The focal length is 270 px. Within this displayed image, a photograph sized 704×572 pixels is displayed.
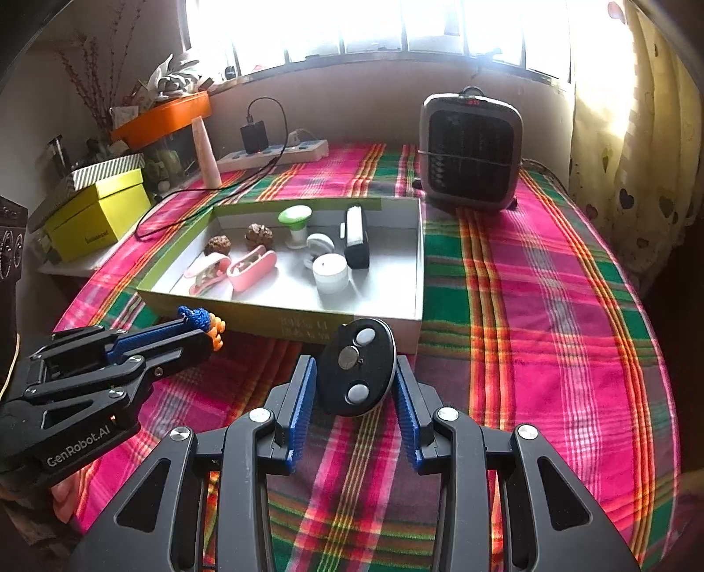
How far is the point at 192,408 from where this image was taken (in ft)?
0.489

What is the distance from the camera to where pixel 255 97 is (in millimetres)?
511

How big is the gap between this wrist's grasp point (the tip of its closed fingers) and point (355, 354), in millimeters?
24

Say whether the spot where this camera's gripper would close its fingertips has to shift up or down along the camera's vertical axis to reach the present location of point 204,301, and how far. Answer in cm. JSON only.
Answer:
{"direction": "up", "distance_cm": 3.2}

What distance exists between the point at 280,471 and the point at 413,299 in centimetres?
15.5

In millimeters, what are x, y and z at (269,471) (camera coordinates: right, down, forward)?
(-24, 52, 65)

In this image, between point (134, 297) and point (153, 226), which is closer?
point (134, 297)

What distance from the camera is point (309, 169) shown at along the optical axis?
0.420 meters

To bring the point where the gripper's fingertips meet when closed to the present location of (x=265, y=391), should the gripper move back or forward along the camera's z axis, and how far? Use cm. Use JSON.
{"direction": "forward", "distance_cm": 2.8}

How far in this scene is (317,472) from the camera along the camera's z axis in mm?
120

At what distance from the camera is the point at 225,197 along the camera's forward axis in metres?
0.376

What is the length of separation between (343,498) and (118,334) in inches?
6.02

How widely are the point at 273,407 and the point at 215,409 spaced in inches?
3.78

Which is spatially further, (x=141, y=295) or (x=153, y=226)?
(x=153, y=226)

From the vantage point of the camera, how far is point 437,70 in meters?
0.403

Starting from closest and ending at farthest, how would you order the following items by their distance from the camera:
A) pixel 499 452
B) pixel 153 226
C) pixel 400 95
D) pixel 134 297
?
pixel 499 452 → pixel 134 297 → pixel 153 226 → pixel 400 95

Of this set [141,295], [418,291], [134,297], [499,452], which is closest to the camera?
[499,452]

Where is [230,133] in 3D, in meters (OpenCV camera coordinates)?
(-0.322, -0.433, 0.582)

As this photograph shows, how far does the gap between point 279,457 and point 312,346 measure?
11.2cm

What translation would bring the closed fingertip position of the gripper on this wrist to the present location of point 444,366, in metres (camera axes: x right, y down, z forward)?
(0.057, 0.008, 0.028)

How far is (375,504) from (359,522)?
13 millimetres

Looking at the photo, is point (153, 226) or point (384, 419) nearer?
point (384, 419)

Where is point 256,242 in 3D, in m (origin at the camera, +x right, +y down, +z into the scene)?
(-0.088, -0.049, 0.240)

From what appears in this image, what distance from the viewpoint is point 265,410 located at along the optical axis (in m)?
0.080

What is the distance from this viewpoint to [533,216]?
273 mm

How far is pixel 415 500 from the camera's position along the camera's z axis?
0.342ft

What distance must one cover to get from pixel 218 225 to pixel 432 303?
260mm
